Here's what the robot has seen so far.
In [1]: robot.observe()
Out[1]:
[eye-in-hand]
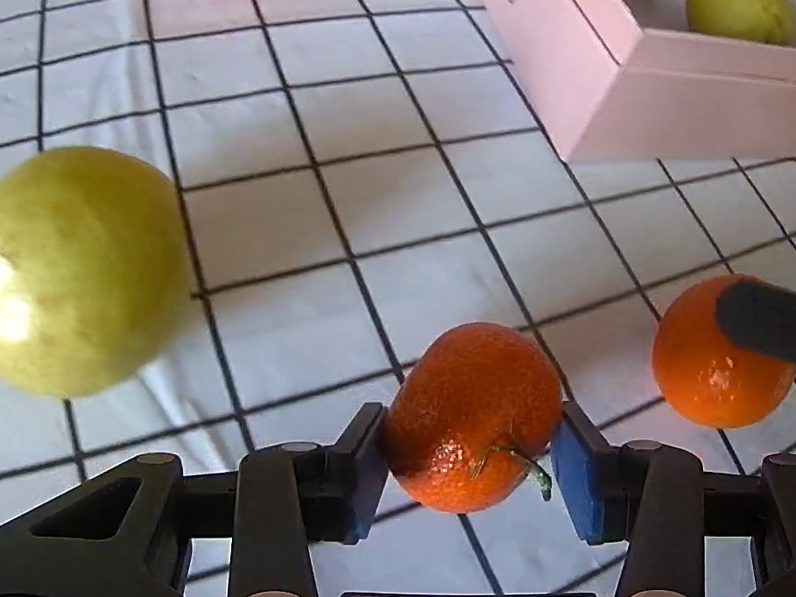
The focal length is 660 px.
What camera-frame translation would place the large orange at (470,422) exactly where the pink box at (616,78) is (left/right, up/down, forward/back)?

Right by 5.2 cm / up by 9.3 cm / forward by 9.6 cm

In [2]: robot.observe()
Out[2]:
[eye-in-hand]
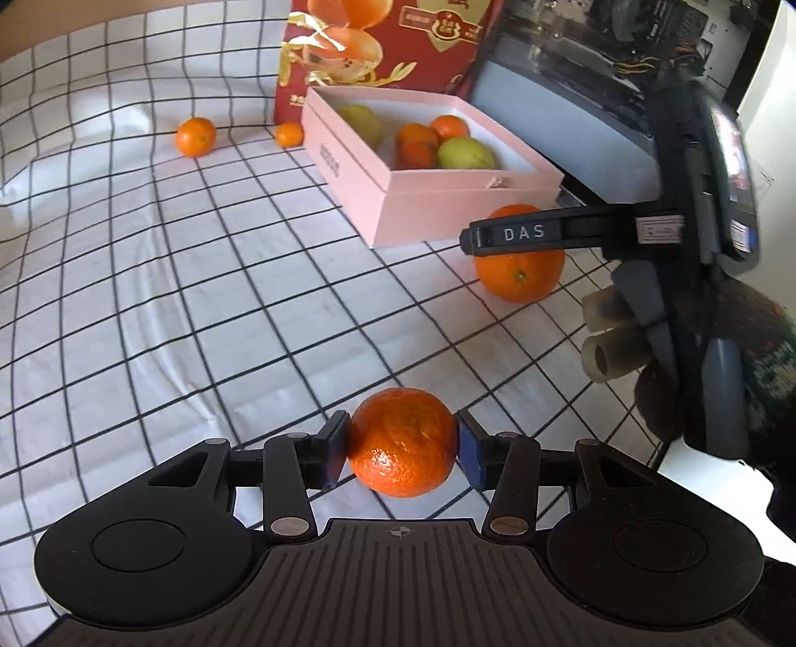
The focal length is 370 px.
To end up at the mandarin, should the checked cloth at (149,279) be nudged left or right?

Right

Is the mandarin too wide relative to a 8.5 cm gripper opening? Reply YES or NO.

NO

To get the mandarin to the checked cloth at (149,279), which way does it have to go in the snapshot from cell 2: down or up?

Up

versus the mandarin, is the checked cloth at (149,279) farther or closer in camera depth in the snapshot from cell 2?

Farther

